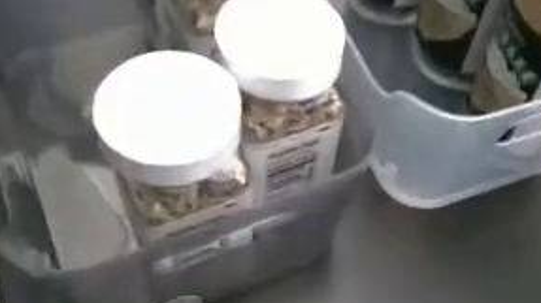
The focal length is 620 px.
Which way, right or left, should the white-top jar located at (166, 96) be shifted to be centred horizontally in the image?
Answer:
right
Given a maximum jaw aperture of 4 inches, is the white-top jar narrow enough to be grasped between the jaws?
Answer:
yep
